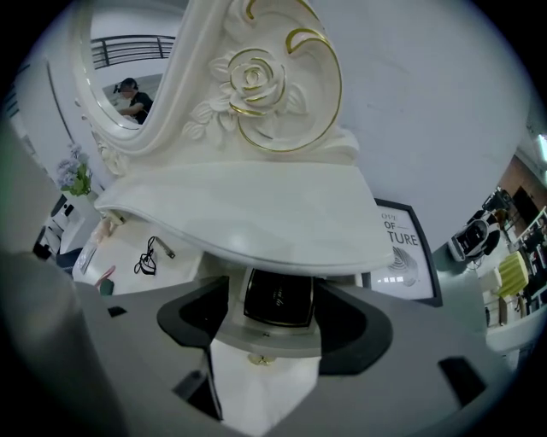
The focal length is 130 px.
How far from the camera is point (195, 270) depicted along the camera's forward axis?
0.11 m

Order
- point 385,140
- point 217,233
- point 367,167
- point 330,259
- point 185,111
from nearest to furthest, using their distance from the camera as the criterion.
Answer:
point 330,259, point 217,233, point 185,111, point 385,140, point 367,167

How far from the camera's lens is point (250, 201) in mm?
124

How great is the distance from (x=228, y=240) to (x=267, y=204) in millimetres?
48

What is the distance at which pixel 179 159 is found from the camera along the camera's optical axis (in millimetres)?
196

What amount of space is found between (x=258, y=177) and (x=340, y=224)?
0.10 meters

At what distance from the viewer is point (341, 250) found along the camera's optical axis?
8.6cm

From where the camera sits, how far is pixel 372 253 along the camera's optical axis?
0.08 meters

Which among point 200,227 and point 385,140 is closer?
point 200,227

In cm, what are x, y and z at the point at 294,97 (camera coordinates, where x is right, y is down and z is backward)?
(2.0, -12.2, -10.5)

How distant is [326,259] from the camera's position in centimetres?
8.3

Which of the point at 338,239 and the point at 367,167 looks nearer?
the point at 338,239

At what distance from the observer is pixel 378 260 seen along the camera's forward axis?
0.08 m

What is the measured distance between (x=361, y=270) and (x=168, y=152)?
0.32 m

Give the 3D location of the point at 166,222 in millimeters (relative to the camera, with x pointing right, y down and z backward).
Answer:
(-119, 7, -117)

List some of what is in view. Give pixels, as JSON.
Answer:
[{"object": "glossy black rectangular makeup case", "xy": [280, 296]}, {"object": "small open vanity drawer", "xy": [264, 336]}]

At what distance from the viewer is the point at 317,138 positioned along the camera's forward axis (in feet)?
0.43

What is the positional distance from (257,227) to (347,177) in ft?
0.39
